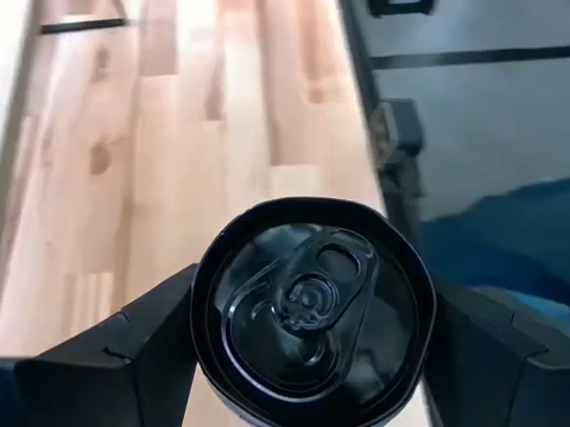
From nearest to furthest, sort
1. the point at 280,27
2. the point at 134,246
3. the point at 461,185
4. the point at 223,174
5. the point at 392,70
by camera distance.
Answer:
1. the point at 134,246
2. the point at 223,174
3. the point at 280,27
4. the point at 461,185
5. the point at 392,70

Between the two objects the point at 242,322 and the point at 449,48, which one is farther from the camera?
the point at 449,48

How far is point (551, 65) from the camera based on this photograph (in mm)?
1566

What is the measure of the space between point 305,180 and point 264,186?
0.038 meters

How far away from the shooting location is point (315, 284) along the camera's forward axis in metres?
0.089

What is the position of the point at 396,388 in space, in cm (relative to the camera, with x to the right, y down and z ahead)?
(2.4, 3.8, 8.3)

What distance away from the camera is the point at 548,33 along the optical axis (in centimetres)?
165.2

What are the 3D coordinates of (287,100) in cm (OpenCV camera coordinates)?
(0.3, -11.3, 38.4)

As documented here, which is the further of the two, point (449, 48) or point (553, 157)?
point (449, 48)

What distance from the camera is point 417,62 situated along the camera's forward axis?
155.6 centimetres

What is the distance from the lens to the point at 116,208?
0.328 metres

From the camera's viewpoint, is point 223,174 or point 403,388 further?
point 223,174

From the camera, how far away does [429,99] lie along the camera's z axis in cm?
147.0

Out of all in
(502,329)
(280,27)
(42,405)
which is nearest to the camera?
(42,405)

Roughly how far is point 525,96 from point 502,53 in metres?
0.228

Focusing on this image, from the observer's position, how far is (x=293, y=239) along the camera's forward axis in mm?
96

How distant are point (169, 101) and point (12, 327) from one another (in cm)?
24.0

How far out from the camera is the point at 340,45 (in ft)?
1.373

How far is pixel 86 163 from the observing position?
347 millimetres

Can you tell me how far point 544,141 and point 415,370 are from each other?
1614mm

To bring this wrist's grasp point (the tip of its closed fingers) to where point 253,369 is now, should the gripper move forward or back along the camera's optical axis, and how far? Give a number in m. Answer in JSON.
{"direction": "back", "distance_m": 0.026}

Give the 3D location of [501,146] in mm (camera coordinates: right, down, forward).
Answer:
(765, -237, 1379)

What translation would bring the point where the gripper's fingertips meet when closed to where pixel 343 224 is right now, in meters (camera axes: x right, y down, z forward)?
(0.008, -0.017, -0.012)

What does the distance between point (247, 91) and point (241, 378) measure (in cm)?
34.5

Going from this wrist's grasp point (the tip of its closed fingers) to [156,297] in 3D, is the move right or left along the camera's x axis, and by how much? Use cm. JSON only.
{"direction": "left", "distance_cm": 3.4}

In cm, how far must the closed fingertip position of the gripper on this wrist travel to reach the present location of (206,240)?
22.1

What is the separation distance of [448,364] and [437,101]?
5.104 feet
